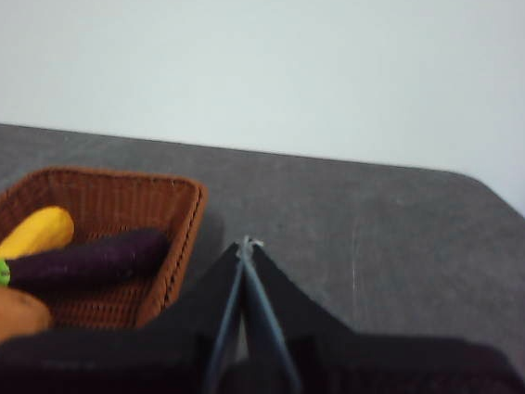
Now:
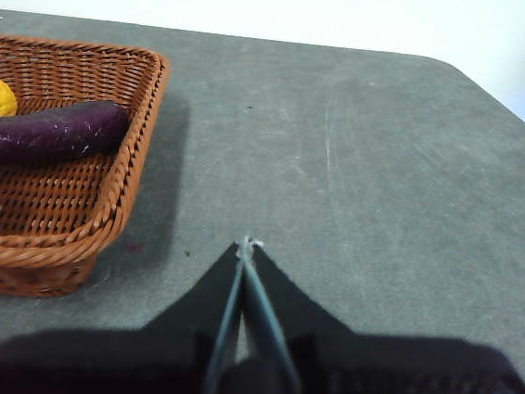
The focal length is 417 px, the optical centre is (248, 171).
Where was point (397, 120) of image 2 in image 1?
[423, 240]
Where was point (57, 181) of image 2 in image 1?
[101, 305]
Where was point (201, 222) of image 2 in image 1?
hidden
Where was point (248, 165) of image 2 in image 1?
hidden
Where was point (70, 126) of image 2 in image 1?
[117, 255]
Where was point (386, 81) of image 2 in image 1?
[413, 198]
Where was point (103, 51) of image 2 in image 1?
[151, 180]
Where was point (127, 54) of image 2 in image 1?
[171, 183]
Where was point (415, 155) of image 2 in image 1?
[441, 280]
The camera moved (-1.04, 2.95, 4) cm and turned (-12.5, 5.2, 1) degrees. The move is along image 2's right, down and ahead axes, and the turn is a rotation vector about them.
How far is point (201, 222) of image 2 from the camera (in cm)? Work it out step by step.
Match in image 1: hidden, so can't triangulate
Estimated depth ≈ 31.9 cm
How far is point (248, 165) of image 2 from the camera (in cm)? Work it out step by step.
Match in image 1: hidden, so can't triangulate
Estimated depth ≈ 39.3 cm
